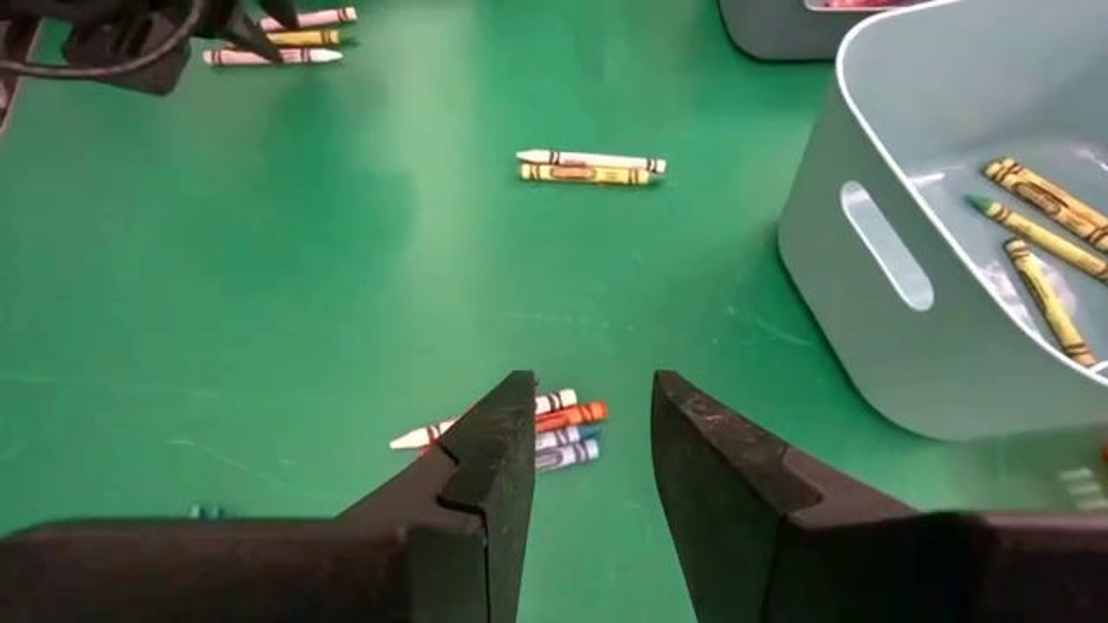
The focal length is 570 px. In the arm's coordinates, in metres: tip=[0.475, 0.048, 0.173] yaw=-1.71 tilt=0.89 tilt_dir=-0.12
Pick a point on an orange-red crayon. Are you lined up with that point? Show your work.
Orange-red crayon: pixel (591, 412)
Spot straight below the gripper: (583, 536)
Error right in the image: about 0.005 m
Error up in the image: about 0.056 m
Image right, in the arm's axes = (cos(yaw), sin(yaw)) = (cos(-1.71), sin(-1.71)) = (-0.139, -0.990)
Image up, in the arm's axes = (-sin(yaw), cos(yaw)) = (0.990, -0.139)
Move = error right * image right + error up * image up = 0.005 * (-0.139, -0.990) + 0.056 * (0.990, -0.139) = (0.055, -0.013) m
Goal = tip + move = (0.475, 0.048) + (0.055, -0.013) = (0.530, 0.035) m
Distance to move = sqrt(0.055^2 + (-0.013)^2) = 0.057 m
Lined up (within 0.02 m)? 0.057 >= 0.02, so no
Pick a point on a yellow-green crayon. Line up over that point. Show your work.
Yellow-green crayon: pixel (1025, 262)
Spot straight below the gripper: (583, 536)
Error right in the image: about 0.257 m
Error up in the image: about 0.145 m
Image right, in the arm's axes = (cos(yaw), sin(yaw)) = (cos(-1.71), sin(-1.71)) = (-0.139, -0.990)
Image up, in the arm's axes = (-sin(yaw), cos(yaw)) = (0.990, -0.139)
Move = error right * image right + error up * image up = 0.257 * (-0.139, -0.990) + 0.145 * (0.990, -0.139) = (0.108, -0.275) m
Goal = tip + move = (0.475, 0.048) + (0.108, -0.275) = (0.583, -0.227) m
Distance to move = sqrt(0.108^2 + (-0.275)^2) = 0.295 m
Lined up already (within 0.02 m)? 0.295 >= 0.02, so no
